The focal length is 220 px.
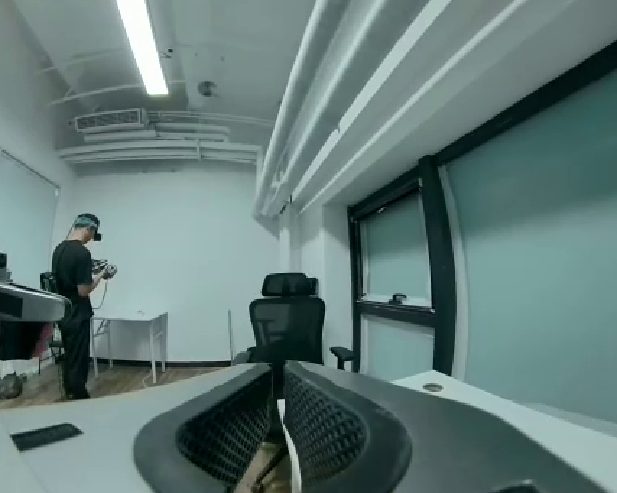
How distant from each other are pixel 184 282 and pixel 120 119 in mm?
2153

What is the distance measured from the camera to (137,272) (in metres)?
2.221

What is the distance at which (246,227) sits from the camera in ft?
9.279

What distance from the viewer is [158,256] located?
2348 mm

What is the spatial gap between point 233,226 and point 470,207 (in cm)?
253.4

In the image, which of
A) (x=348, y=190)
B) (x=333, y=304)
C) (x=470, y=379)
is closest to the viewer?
(x=470, y=379)

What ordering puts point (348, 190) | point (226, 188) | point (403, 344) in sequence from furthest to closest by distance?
point (226, 188) → point (348, 190) → point (403, 344)

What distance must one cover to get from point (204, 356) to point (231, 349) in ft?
1.185

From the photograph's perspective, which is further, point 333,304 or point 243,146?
point 243,146

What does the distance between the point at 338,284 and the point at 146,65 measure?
250.6cm

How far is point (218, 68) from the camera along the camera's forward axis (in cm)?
185.6

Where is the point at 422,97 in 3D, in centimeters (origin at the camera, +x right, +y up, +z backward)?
(54.7, 69.0, -86.6)

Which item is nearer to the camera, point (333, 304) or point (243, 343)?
point (333, 304)

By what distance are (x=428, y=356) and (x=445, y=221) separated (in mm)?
809

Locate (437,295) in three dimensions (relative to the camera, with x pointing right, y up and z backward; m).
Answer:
(0.703, -0.261, -1.104)

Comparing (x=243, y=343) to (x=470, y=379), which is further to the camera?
(x=243, y=343)

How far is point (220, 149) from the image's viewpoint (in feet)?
8.116

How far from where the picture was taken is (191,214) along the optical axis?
258.6cm

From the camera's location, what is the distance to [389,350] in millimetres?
1558

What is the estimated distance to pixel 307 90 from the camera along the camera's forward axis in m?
0.930

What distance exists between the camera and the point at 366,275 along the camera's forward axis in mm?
1916

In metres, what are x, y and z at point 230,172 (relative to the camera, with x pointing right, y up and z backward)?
(-1.083, 1.051, -2.871)

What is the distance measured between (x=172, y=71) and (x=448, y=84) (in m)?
2.559
